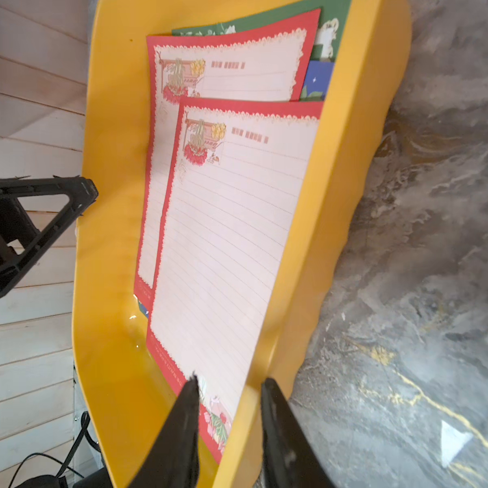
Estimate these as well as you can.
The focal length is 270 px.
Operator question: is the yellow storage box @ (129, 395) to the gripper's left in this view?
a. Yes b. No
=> a
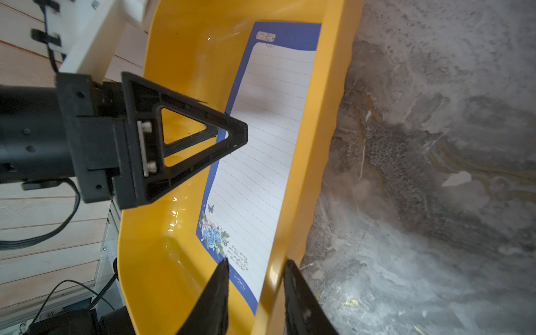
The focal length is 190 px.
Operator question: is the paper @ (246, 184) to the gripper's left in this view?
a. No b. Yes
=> b
